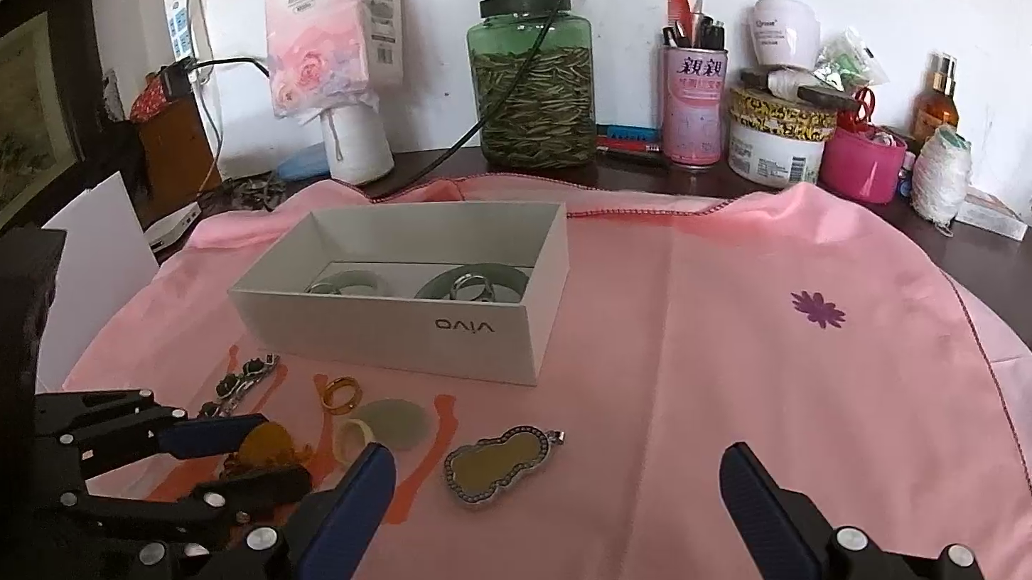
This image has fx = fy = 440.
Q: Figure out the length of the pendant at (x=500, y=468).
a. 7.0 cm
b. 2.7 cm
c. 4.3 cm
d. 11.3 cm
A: c. 4.3 cm
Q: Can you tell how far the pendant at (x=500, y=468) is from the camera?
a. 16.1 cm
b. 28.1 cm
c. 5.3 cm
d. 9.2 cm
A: a. 16.1 cm
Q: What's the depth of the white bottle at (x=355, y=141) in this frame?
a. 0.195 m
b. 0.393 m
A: b. 0.393 m
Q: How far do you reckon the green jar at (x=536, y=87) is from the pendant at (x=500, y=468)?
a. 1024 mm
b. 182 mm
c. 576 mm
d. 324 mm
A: d. 324 mm
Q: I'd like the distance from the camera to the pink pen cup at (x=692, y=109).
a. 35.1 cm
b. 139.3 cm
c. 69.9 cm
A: a. 35.1 cm
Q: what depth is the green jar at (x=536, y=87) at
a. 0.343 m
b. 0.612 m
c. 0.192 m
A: a. 0.343 m
